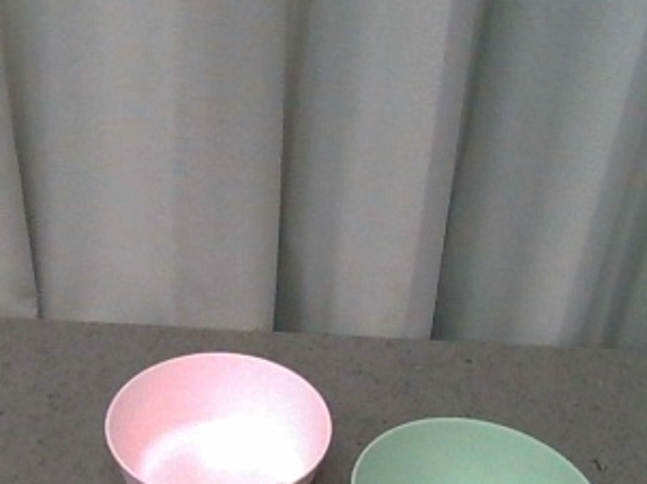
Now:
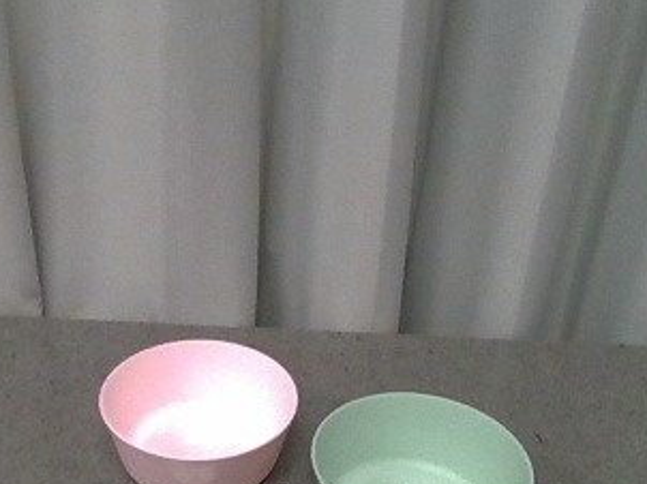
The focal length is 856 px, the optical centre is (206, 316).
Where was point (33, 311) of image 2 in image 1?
[28, 312]
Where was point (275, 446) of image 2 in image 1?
[307, 480]
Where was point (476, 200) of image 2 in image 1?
[522, 192]
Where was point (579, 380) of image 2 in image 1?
[634, 394]
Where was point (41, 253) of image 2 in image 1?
[37, 249]
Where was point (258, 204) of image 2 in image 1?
[279, 196]
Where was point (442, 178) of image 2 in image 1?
[485, 168]
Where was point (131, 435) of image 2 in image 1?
[142, 465]
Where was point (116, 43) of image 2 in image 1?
[123, 14]
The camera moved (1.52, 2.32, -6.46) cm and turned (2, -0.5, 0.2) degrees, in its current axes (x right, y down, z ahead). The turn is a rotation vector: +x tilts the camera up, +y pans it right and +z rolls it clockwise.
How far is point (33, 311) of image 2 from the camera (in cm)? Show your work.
In image 1: (28, 312)
Lens distortion: small
Without the rotation = (28, 312) rotated by (-2, 0.5, -0.2) degrees = (36, 342)
Parallax in y = 342 - 311 = 31 px
Pixels from centre = 342 - 316 = 26 px
Depth = (focal length · move down - pixels from centre · move ahead) / parallax = (856 · 2.32 - 26 · (-6.46)) / 31 = (1985.92 - (-167.96)) / 31 = 2153.88 / 31 = 69.5 cm
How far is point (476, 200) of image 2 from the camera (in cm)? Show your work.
In image 1: (522, 192)
Lens distortion: small
Without the rotation = (522, 192) rotated by (-2, 0.5, -0.2) degrees = (529, 221)
Parallax in x = 529 - 476 = 53 px
Pixels from centre = 529 - 206 = 323 px
Depth = (focal length · move right - pixels from centre · move ahead) / parallax = (856 · 1.52 - 323 · (-6.46)) / 53 = (1301.12 - (-2086.58)) / 53 = 3387.7 / 53 = 63.9 cm
